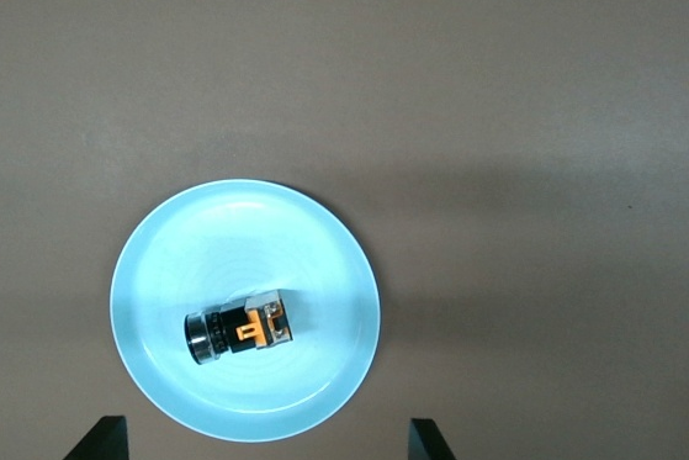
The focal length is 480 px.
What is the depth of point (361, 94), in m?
0.308
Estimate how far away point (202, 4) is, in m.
0.305
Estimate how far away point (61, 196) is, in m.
0.336
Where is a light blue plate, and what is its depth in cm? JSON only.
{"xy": [224, 241], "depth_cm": 32.6}
